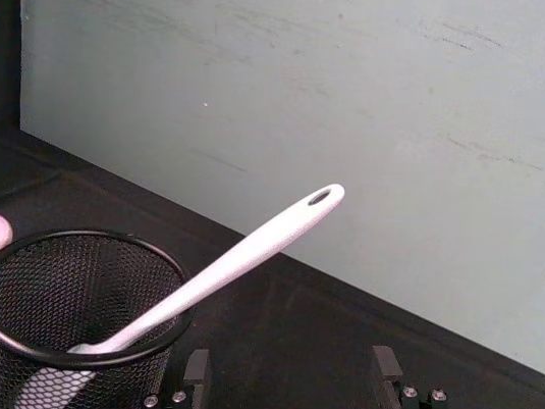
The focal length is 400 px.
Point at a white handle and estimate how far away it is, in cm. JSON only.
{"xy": [291, 222], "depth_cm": 16.5}
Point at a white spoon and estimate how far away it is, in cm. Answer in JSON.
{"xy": [38, 405], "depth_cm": 16.0}
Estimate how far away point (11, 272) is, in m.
0.183
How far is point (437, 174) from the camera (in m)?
0.660
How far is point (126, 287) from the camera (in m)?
0.223
